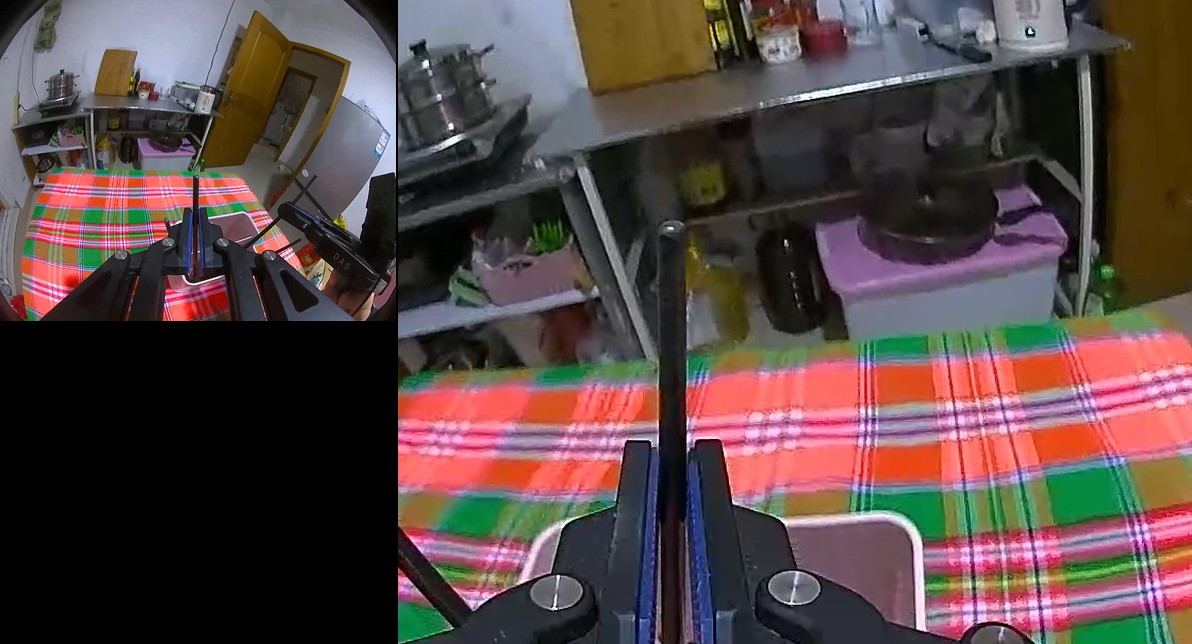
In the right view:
Operator: How much extra depth does the point at x=1154, y=88 have over the pale pink bin seen at x=867, y=558?
Robot: About 1002 mm.
Operator: The point at x=433, y=395 vs the point at x=722, y=10: is the first one farther from the camera? Yes or no?
Robot: No.
Operator: Can you tell how far the point at x=446, y=566 is from the camera?
Robot: About 388 mm.
Operator: Depth-wise, the point at x=935, y=296 or the point at x=662, y=471: which comes first?
Robot: The point at x=662, y=471.
Operator: what is distance of the point at x=878, y=226 to the camera
Robot: About 1386 mm.
